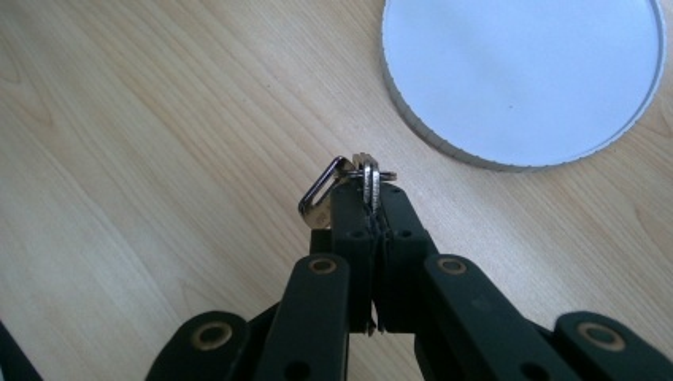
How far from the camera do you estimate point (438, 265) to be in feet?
0.238

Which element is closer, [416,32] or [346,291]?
[346,291]

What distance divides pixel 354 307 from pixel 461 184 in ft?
0.495

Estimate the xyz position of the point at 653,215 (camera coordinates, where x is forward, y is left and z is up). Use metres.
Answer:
(0.203, -0.189, -0.014)

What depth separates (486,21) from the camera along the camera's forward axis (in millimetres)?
212

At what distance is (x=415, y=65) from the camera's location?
20.9 centimetres

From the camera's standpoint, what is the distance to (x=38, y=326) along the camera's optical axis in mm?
211

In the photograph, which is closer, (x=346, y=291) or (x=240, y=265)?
(x=346, y=291)

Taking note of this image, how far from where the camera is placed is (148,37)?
0.768 feet

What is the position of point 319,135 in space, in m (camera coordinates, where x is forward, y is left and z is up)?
(0.219, 0.010, 0.035)

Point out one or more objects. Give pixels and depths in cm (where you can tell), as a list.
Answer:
- small silvery metal key [367, 177]
- wooden bench [143, 127]: 22.5 cm

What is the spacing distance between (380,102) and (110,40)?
0.623 feet

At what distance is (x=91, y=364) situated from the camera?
206 millimetres

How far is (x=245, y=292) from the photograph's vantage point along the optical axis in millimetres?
208

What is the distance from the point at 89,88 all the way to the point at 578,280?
1.094ft

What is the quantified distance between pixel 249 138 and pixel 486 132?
5.69 inches

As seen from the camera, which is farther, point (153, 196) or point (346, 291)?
point (153, 196)

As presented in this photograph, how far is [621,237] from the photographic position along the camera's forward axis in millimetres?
203
